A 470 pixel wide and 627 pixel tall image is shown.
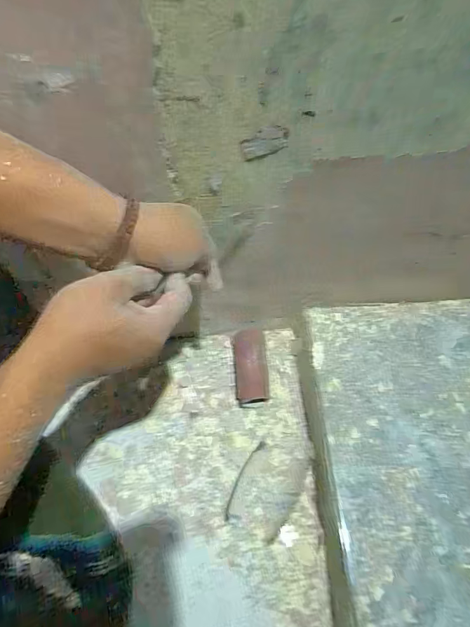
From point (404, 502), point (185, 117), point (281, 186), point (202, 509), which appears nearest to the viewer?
point (185, 117)

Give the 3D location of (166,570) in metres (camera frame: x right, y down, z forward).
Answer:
(-0.077, 0.290, 0.439)

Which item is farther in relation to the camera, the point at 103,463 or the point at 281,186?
the point at 103,463

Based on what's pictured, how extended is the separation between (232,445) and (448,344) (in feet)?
1.024

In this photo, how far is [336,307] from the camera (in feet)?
1.762

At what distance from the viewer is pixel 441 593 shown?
379 millimetres

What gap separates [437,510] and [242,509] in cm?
21.4

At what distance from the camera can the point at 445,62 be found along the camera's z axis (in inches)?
10.51

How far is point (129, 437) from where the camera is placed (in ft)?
1.658

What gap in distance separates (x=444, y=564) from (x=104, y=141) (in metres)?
0.502

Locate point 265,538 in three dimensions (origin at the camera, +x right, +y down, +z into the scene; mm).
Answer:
(36, 260, 450)

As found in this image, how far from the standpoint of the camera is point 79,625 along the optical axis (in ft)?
1.193

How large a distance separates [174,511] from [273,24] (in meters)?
0.480

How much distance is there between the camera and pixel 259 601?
42.4 cm

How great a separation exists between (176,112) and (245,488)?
0.410 m

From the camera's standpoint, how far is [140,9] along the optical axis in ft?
0.742

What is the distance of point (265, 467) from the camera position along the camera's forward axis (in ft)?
1.593

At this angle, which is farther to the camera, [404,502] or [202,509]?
[202,509]

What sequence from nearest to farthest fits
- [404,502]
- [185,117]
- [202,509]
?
[185,117]
[404,502]
[202,509]

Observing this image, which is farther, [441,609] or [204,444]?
[204,444]

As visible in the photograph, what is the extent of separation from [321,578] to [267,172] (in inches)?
16.95

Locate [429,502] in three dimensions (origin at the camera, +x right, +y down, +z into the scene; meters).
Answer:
(0.210, 0.204, 0.421)

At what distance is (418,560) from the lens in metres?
0.392
